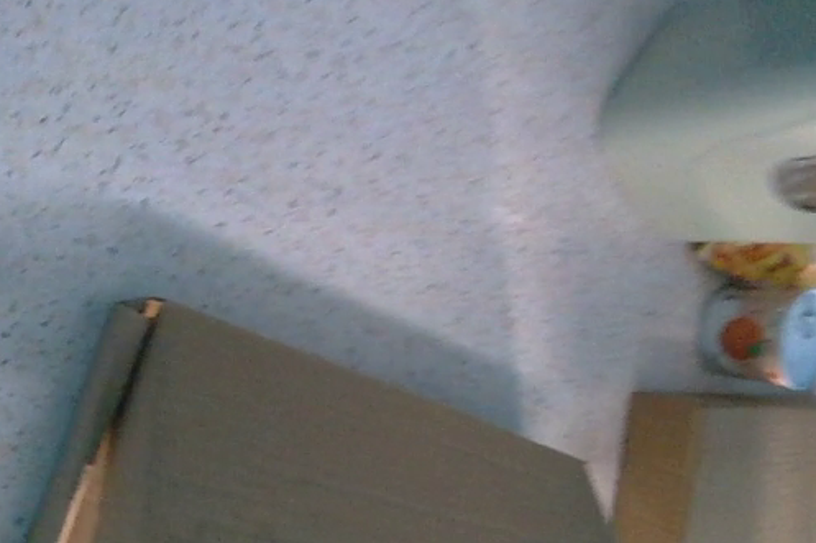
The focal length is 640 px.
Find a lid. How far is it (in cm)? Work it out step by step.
Location: (808, 323)
Endpoints: (799, 389), (815, 289)
Size in the image = sqrt((815 - 799)**2 + (389 - 289)**2) = 101 px
Physical size ~ 7.5 cm
Depth = focal length * physical size / size in the image = 640 * 7.5 / 101 = 47.5 cm
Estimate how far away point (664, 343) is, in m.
0.48
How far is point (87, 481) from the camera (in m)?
0.24
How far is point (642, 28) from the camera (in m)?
0.42
